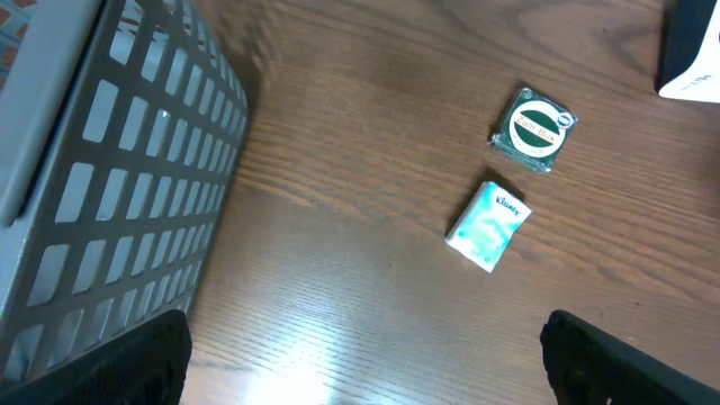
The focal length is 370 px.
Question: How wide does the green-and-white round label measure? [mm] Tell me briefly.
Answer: 56mm, roughly.

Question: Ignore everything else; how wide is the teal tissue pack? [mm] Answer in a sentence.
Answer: It measures about 49mm.

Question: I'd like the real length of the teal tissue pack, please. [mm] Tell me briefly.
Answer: 74mm.

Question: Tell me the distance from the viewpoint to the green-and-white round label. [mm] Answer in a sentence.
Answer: It's 357mm away.

